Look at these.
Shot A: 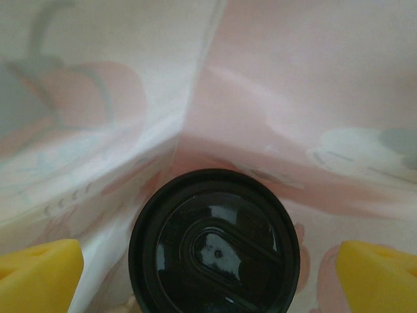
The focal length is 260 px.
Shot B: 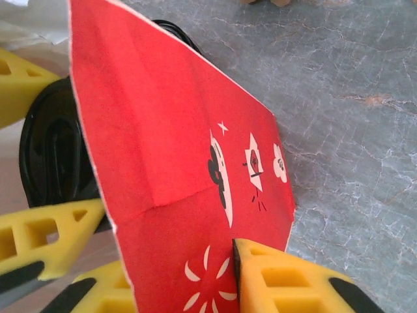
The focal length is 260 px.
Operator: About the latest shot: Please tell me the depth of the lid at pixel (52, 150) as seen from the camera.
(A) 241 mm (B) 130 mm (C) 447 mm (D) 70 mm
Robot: (B)
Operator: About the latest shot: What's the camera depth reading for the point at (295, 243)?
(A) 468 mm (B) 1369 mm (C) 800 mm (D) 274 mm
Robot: (D)
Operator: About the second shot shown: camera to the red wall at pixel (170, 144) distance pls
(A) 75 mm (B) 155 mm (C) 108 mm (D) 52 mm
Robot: (A)
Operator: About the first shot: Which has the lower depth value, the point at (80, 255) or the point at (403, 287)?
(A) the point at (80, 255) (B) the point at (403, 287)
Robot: (B)
